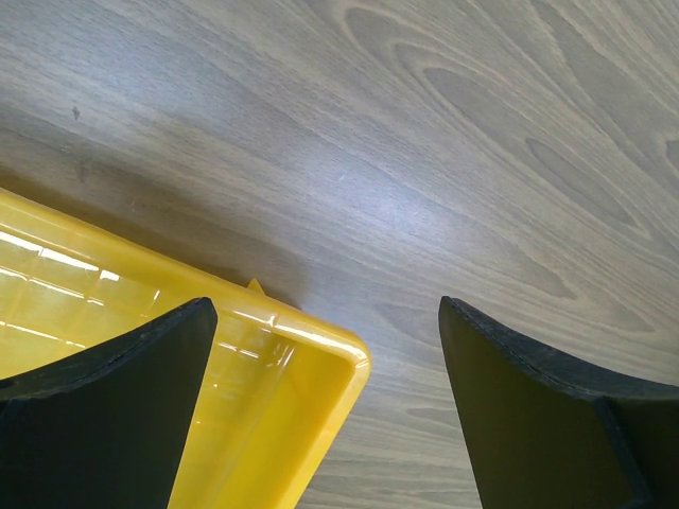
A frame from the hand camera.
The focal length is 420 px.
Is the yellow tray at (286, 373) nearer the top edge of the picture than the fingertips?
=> no
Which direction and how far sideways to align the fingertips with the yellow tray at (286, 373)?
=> 2.7 cm to the left
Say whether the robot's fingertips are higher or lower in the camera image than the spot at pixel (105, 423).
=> higher
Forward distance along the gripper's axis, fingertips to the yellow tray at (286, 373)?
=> about 2.2 cm
